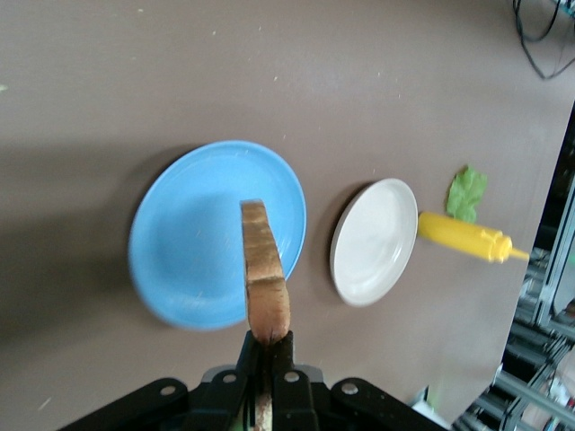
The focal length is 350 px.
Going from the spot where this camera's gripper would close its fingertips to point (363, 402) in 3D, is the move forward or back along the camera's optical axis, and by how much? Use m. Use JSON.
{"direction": "back", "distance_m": 0.062}

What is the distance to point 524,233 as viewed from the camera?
1.116m

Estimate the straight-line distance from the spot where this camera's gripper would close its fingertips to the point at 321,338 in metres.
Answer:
0.412

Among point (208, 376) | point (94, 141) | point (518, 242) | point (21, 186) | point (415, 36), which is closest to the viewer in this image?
point (208, 376)

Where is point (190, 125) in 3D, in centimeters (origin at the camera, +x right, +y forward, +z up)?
(-9.5, 32.8, 8.9)

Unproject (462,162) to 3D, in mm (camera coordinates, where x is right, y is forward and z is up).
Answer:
(350, 706, 115)

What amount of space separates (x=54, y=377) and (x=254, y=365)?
0.914 ft

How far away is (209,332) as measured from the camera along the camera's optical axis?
0.404 m

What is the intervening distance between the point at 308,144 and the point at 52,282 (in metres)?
0.300

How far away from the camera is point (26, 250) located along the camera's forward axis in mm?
271

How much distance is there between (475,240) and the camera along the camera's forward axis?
0.560 meters

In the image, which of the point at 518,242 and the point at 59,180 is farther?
the point at 518,242

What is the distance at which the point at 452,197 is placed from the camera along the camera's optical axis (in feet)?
2.322

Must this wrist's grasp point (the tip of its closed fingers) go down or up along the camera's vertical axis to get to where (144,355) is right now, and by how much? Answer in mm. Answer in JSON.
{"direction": "down", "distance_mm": 79}

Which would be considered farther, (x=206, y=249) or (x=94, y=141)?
(x=206, y=249)

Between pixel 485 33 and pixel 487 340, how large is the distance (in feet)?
3.186

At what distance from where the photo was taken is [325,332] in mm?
555

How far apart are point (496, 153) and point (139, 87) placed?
0.794 m

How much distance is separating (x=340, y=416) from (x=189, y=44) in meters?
0.316

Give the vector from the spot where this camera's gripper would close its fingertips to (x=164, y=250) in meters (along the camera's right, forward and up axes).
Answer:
(-0.110, 0.169, 0.032)

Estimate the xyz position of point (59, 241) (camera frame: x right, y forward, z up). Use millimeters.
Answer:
(-190, 284, -18)

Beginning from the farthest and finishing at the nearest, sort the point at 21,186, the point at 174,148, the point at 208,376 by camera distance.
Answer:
1. the point at 174,148
2. the point at 21,186
3. the point at 208,376

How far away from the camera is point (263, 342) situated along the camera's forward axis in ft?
0.466

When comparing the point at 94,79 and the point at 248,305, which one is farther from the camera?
the point at 94,79

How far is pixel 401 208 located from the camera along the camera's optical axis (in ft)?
1.901

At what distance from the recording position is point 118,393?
1.152 ft

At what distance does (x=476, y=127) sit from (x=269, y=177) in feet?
1.739
